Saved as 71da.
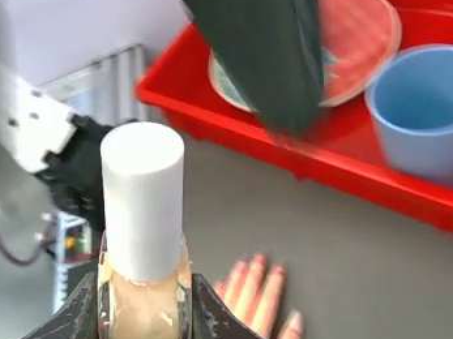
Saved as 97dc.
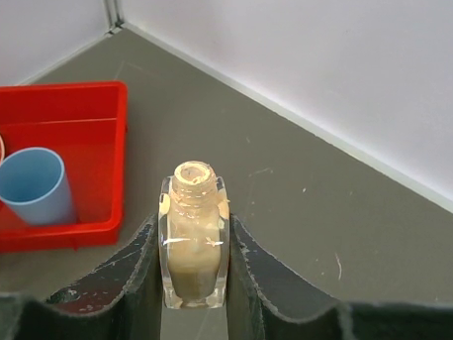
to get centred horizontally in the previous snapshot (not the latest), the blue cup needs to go left.
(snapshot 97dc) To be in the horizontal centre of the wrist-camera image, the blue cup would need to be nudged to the right.
